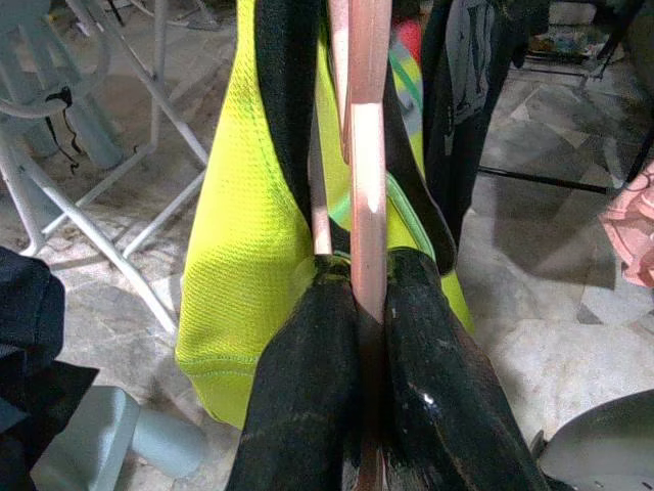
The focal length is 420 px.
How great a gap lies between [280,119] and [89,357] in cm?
96.3

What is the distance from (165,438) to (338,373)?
697 millimetres

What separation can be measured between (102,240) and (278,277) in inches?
33.50

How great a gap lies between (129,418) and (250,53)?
57.2cm

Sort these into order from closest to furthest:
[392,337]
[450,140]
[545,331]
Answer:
1. [392,337]
2. [450,140]
3. [545,331]

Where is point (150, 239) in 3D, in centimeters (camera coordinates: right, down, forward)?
(-46.5, -1.1, 107.3)

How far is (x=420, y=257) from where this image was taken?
8.2 centimetres

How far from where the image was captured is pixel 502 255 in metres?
1.037

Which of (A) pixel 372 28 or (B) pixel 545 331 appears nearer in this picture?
(A) pixel 372 28

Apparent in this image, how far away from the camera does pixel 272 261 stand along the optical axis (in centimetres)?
10.8

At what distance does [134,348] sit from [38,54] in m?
0.728

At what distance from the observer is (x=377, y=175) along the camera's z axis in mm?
74

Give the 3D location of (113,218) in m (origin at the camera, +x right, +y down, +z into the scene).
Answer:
(-0.587, -0.070, 1.122)

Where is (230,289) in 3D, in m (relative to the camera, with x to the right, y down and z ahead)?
(-0.028, 0.013, 0.116)

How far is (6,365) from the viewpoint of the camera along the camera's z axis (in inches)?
11.05

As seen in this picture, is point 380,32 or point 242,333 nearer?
point 380,32

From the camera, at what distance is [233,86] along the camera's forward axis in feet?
0.339

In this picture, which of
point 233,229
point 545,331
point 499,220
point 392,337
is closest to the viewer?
point 392,337

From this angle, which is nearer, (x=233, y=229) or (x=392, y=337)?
(x=392, y=337)

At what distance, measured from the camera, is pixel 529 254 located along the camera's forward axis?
1.038 metres

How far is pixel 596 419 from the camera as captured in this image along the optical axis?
374 mm

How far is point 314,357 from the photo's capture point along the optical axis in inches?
2.38

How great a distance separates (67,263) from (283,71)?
1.135m
